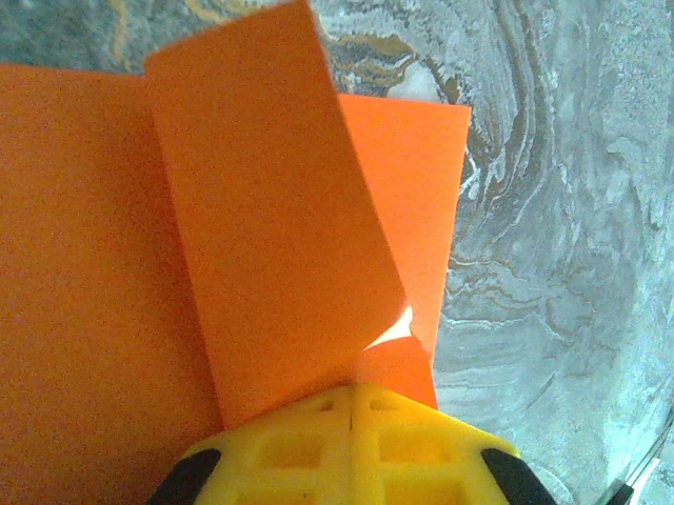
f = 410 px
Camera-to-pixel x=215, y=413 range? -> Approximately 0.070m.
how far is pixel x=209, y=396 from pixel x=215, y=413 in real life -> roughly 0.004m
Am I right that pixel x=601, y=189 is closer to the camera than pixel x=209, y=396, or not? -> no
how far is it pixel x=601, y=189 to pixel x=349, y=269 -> That's roughly 0.143m.
